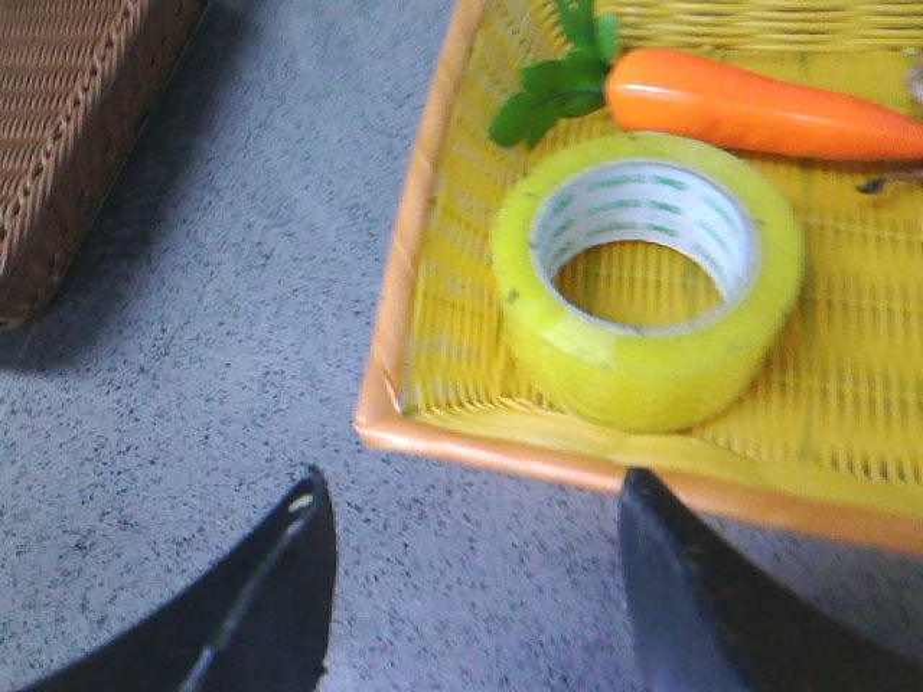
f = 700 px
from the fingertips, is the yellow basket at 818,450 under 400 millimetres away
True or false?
True.
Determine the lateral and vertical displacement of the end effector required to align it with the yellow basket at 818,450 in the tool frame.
136 millimetres to the right / 67 millimetres down.
